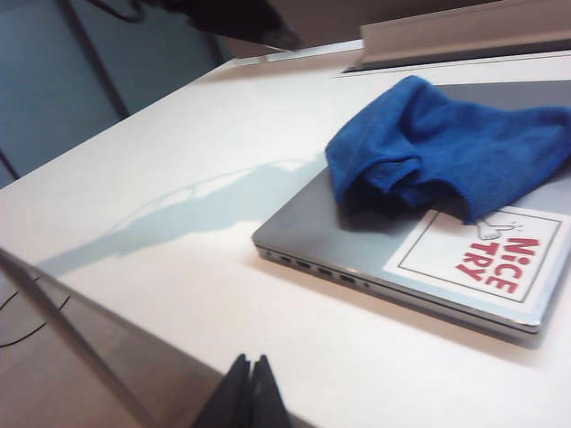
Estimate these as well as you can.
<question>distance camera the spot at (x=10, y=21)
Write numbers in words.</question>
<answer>Two hundred twenty-five centimetres.</answer>
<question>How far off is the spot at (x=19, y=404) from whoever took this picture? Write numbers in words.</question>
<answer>One hundred thirty-five centimetres.</answer>
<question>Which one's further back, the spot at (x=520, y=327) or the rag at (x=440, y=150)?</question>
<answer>The rag at (x=440, y=150).</answer>
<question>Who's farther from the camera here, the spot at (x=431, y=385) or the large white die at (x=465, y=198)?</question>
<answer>Large white die not visible.</answer>
